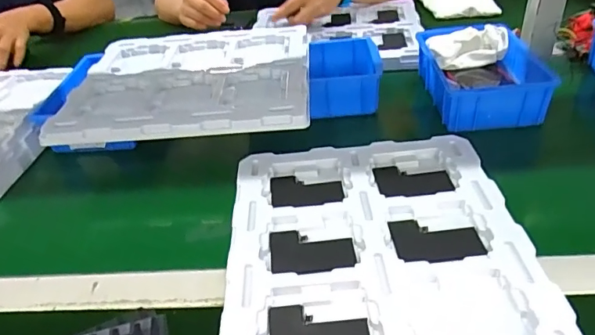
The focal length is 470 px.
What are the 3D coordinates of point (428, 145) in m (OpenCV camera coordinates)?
(0.157, -0.026, 0.558)

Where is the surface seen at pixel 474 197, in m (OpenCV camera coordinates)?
(0.179, 0.030, 0.471)

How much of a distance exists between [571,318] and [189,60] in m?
0.572

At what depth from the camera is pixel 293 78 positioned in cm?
59.4

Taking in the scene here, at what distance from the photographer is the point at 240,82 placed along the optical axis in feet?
1.994

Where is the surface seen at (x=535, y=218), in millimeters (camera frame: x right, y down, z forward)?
(377, 81, 740)

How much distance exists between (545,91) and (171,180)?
52.4cm

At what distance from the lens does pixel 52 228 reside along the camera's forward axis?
62.3 cm

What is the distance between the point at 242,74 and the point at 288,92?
3.75 inches

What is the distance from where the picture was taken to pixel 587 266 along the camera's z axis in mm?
409

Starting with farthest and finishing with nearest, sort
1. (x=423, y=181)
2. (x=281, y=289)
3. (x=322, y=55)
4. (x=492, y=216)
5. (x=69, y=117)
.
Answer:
(x=322, y=55) → (x=69, y=117) → (x=423, y=181) → (x=492, y=216) → (x=281, y=289)

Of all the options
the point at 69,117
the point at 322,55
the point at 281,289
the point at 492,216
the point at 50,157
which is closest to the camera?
the point at 281,289

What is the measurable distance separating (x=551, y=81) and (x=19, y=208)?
0.679 m

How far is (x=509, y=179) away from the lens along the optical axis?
74.9 centimetres

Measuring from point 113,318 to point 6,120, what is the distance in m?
0.394

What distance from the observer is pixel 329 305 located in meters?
0.394

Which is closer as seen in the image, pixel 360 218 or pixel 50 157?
pixel 360 218

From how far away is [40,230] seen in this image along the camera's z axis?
0.614 metres

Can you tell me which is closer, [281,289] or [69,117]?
[281,289]

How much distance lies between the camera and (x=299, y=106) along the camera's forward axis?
536 mm

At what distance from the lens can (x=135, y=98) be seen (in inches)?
23.70

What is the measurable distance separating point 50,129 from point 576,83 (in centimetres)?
74.7
